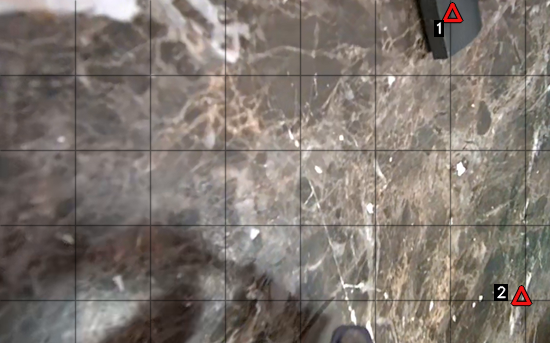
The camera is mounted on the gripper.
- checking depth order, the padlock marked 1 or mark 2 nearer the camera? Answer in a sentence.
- Depth-wise, of the padlock marked 1 and mark 2, the nearer is the padlock marked 1.
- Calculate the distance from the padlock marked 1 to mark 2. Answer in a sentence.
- Taking depth into account, the padlock marked 1 and mark 2 are 201 millimetres apart.
